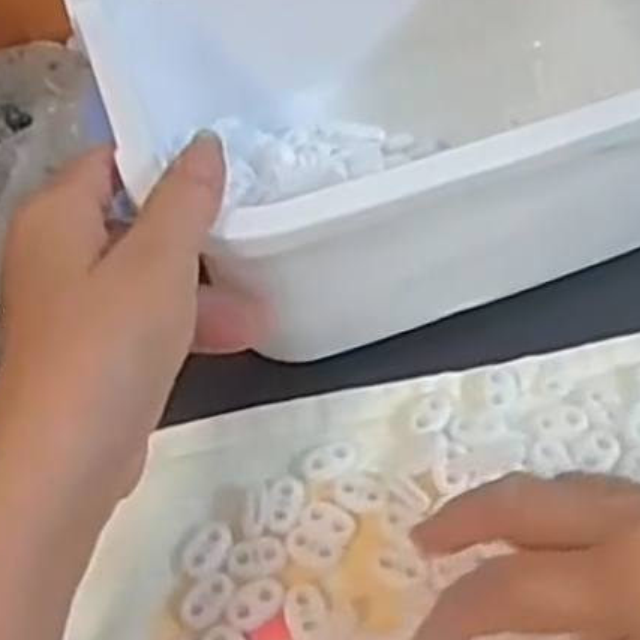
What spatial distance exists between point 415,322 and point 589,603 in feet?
0.578

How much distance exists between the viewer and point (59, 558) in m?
0.296

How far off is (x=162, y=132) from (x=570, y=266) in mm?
204

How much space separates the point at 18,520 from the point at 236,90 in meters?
0.299

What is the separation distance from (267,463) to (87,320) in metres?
0.152

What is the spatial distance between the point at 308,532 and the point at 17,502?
0.490ft

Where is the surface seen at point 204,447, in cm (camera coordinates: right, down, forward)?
(-4.7, 5.2, 44.6)

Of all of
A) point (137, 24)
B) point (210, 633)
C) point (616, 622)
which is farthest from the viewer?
point (137, 24)

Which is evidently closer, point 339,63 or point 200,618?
point 200,618

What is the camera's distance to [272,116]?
1.791ft

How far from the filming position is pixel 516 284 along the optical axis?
455mm

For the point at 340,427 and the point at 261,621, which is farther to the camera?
the point at 340,427

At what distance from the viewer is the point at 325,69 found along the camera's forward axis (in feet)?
1.781

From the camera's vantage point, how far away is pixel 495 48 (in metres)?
0.529

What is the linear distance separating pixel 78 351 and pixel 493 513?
13.7 cm

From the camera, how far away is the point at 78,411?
0.298m

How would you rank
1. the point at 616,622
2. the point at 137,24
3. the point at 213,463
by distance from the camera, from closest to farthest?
1. the point at 616,622
2. the point at 213,463
3. the point at 137,24

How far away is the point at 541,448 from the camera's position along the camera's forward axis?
1.383ft

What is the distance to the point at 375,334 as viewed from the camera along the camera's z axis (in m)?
0.441

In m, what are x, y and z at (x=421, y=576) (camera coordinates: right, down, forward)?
(0.038, 0.095, 0.400)

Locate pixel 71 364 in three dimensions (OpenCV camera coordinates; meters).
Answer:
(-0.067, 0.012, 0.299)

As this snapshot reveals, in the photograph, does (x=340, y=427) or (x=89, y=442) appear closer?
(x=89, y=442)

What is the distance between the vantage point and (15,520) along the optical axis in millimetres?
288
